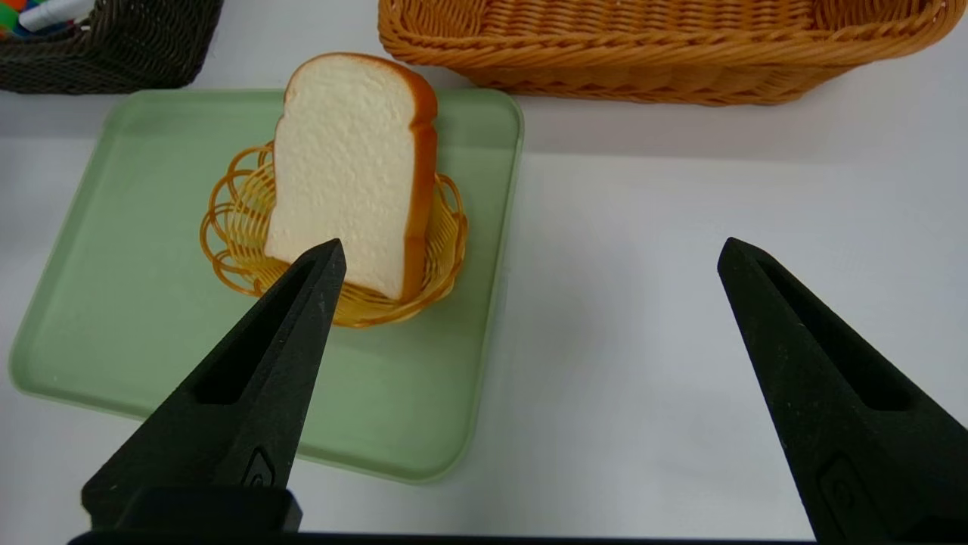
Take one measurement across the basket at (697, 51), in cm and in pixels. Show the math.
Real size ≈ 25.8 cm
Edge pixels: (389, 52), (913, 52)
Size in pixels = 913 − 389 = 524 px
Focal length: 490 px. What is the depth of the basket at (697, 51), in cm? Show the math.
Distance from the camera = focal length × real size / size in pixels = 490 × 25.8 / 524 = 24.1 cm
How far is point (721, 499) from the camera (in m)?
0.256
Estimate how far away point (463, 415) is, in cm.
29.8
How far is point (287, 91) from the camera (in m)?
0.292
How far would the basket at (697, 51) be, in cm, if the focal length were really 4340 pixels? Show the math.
Distance from the camera = focal length × real size / size in pixels = 4340 × 25.8 / 524 = 213.7 cm
